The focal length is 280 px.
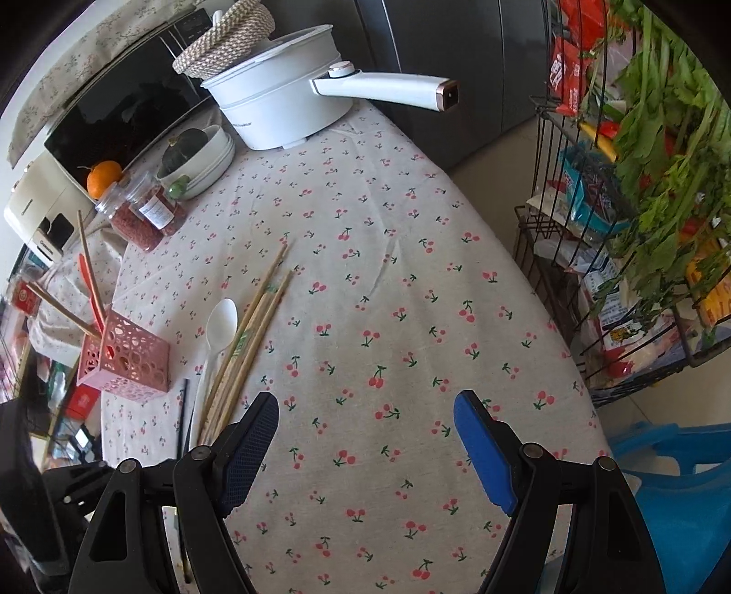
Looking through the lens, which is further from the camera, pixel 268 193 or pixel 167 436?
pixel 268 193

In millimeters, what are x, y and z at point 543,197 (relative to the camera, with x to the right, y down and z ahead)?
(227, -160, 286)

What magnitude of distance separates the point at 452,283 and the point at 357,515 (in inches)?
7.66

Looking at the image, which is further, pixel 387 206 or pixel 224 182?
pixel 224 182

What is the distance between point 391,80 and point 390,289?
0.803 ft

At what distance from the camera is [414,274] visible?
238 millimetres

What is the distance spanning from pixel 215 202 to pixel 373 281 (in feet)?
1.064

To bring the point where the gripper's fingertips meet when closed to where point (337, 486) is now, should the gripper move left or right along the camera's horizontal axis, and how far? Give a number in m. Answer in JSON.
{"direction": "left", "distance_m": 0.023}

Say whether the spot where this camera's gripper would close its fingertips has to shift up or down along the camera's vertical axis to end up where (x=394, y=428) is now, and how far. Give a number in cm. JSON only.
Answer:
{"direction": "down", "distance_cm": 3.9}

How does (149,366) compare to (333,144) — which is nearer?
(149,366)

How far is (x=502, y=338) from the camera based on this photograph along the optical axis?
0.636 ft

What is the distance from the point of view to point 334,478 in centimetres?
18.2

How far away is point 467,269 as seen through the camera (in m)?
0.224

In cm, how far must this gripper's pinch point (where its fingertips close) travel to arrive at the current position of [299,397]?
10.9

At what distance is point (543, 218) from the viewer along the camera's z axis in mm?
302

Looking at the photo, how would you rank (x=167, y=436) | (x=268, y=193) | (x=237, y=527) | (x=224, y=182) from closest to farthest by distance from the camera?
1. (x=237, y=527)
2. (x=167, y=436)
3. (x=268, y=193)
4. (x=224, y=182)

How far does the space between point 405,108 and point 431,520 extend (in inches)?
24.47

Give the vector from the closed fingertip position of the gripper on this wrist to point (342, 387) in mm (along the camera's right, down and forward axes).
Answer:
(-20, 15, 84)

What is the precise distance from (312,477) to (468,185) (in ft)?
2.380

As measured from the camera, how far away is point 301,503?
0.585ft

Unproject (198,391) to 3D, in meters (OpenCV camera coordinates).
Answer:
(-0.168, 0.070, 0.237)

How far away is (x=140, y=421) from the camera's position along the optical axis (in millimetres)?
251

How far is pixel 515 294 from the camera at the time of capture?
0.206 metres

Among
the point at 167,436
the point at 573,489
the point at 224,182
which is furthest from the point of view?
the point at 224,182

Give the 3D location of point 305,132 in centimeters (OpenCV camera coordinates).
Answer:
(-9.8, -29.7, 36.2)

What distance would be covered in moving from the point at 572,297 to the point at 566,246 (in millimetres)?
58

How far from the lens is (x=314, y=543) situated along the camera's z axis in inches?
6.37
